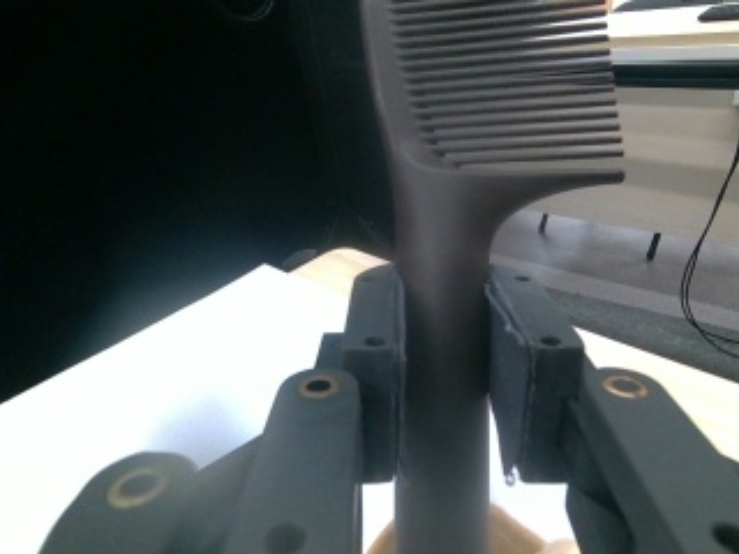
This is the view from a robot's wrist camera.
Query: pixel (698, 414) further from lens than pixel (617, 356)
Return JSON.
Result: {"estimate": false}
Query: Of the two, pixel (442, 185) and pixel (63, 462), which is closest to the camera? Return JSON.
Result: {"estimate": "pixel (442, 185)"}
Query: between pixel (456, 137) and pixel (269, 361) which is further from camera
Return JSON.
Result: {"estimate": "pixel (269, 361)"}
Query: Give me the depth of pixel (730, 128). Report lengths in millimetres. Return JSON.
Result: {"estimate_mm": 1077}
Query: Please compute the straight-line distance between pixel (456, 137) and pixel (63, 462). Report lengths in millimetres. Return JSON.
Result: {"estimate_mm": 366}
